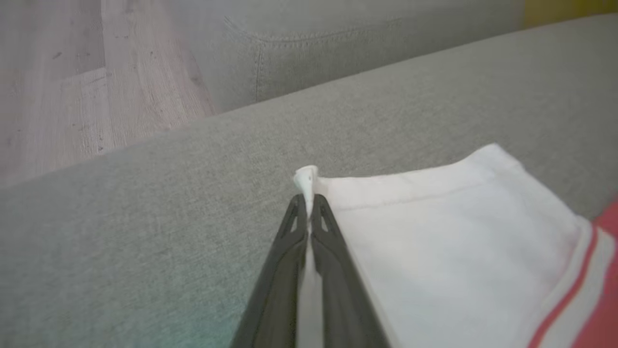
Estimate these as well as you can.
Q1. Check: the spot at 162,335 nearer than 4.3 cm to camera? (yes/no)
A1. No

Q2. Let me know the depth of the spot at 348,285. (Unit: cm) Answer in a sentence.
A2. That's 6.7 cm.

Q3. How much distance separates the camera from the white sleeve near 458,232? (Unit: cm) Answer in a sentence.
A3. Its depth is about 11.8 cm.

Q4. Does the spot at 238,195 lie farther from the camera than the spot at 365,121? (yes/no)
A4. No

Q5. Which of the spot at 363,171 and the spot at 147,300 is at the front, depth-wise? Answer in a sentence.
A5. The nearer one is the spot at 147,300.

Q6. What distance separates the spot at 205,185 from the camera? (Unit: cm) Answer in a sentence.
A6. It's roughly 13.5 cm from the lens.

